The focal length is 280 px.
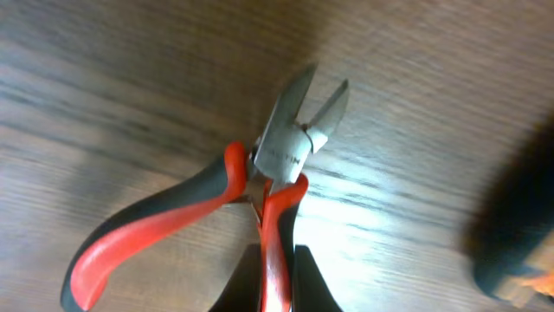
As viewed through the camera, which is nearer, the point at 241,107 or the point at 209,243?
the point at 241,107

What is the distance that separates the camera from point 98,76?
0.082 m

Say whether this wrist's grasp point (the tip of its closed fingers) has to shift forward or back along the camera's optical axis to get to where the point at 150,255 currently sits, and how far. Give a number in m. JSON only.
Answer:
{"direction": "forward", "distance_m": 0.021}

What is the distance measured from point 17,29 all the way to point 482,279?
0.561 ft

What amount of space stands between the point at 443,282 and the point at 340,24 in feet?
0.393

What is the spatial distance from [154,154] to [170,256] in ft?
0.155

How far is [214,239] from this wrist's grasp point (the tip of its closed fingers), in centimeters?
2.9

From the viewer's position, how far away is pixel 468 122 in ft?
0.296

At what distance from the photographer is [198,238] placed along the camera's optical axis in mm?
111

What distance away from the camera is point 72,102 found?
8.6 centimetres

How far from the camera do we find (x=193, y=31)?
0.253ft

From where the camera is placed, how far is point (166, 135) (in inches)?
3.59

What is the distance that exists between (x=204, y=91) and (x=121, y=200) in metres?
0.053

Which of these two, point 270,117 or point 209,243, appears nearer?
point 270,117

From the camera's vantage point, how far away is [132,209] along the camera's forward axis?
0.090m

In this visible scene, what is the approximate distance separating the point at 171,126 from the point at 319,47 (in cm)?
5.2

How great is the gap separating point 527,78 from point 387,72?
43 millimetres

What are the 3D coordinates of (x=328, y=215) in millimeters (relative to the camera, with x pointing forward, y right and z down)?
(107, 21, 23)

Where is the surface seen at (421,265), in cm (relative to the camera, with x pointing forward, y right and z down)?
(12.0, 6.3, 4.8)

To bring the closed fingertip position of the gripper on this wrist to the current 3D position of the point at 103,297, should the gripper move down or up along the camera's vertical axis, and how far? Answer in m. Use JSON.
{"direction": "down", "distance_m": 0.030}

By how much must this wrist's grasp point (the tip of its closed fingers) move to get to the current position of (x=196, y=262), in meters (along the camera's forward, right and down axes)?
(0.022, -0.033, 0.010)

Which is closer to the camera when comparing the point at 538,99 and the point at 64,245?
the point at 538,99

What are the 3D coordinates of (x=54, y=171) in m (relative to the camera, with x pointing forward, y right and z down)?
(0.097, -0.077, 0.006)

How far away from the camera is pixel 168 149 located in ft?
0.307

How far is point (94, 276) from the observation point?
8.8 centimetres
